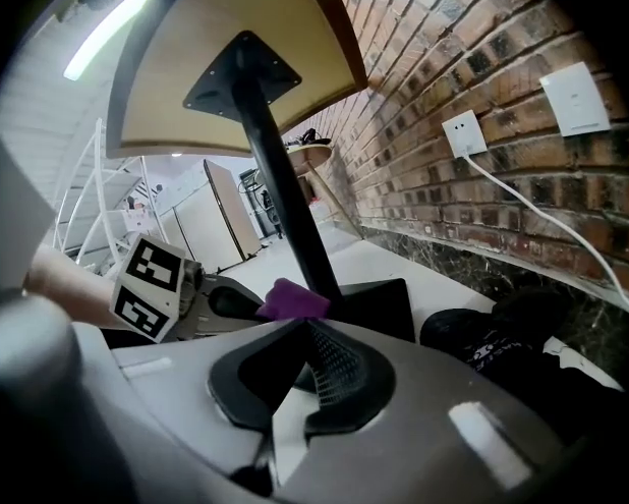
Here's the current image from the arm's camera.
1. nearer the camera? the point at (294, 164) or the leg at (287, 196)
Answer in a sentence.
Between the point at (294, 164) and the leg at (287, 196), the one that comes first in depth is the leg at (287, 196).
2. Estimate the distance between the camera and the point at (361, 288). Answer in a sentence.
The range from the camera to the point at (361, 288) is 48.5 centimeters.
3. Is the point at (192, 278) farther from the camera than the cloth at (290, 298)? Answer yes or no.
no
